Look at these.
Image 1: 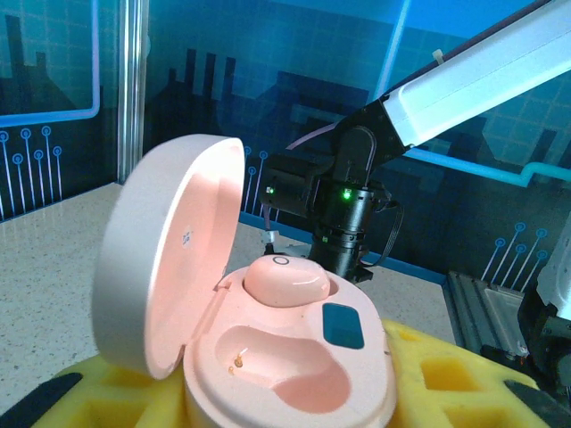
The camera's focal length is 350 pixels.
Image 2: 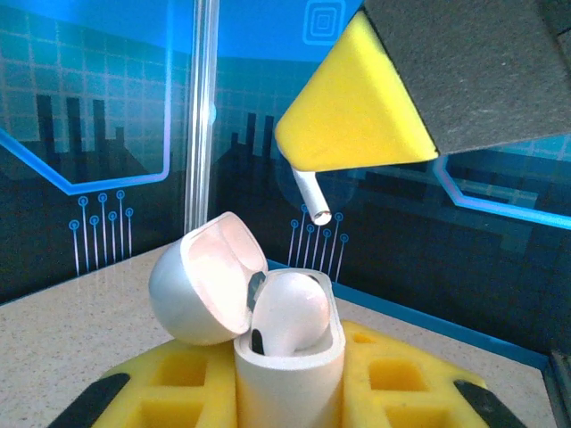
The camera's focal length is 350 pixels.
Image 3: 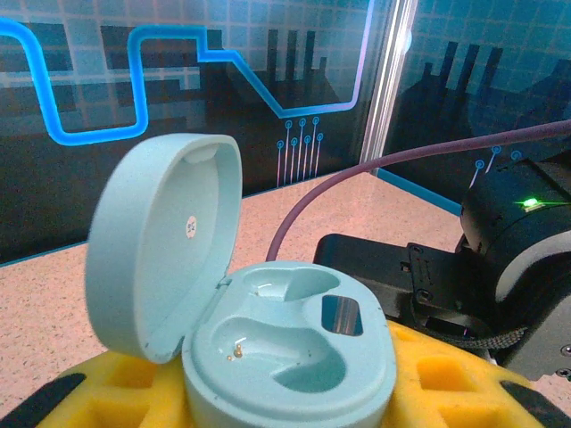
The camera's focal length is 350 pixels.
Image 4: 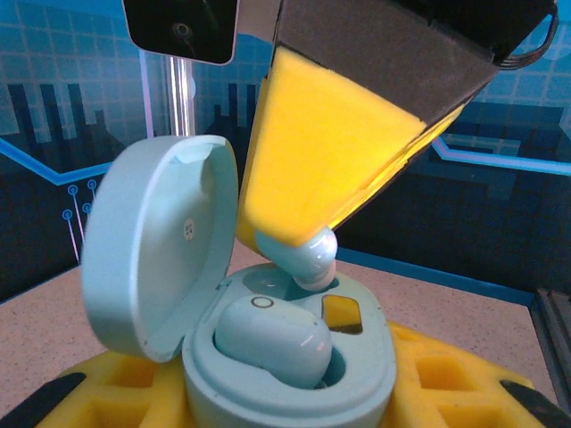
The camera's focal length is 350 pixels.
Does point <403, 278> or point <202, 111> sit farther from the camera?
point <202, 111>
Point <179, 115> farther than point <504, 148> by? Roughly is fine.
around 0.21 m
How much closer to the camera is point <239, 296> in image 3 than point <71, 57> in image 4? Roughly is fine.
0.47 m
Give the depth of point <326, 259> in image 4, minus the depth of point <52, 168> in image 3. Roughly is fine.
-0.39 m
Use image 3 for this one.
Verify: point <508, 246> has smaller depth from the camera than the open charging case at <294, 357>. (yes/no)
no
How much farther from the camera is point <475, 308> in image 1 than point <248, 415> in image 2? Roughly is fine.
0.51 m
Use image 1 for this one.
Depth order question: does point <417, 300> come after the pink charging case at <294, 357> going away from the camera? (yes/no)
yes
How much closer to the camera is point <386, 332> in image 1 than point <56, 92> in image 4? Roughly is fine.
0.46 m
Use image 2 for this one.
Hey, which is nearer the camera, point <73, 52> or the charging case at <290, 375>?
the charging case at <290, 375>
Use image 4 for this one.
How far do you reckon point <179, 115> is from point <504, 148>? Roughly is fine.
around 0.62 m
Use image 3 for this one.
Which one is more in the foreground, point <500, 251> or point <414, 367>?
point <414, 367>
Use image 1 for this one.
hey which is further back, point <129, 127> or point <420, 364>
point <129, 127>
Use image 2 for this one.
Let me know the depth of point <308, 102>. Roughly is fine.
around 0.08 m
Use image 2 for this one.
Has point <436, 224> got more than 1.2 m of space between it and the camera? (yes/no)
no
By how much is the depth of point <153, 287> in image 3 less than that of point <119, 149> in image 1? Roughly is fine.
0.70 m
